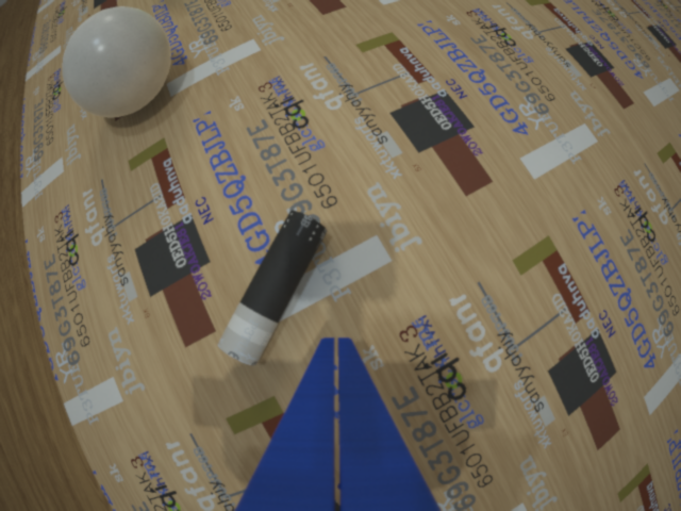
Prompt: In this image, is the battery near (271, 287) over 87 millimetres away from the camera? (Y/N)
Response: Y

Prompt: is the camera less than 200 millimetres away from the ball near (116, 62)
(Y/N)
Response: Y

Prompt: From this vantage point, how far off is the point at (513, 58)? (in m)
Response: The camera is 0.181 metres from the point at (513, 58).

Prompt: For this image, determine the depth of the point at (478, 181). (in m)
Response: Maybe 0.163 metres.

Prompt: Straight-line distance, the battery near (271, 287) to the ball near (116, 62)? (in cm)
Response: Approximately 13.6 centimetres.

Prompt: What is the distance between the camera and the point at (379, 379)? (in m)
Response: The camera is 0.144 metres from the point at (379, 379).

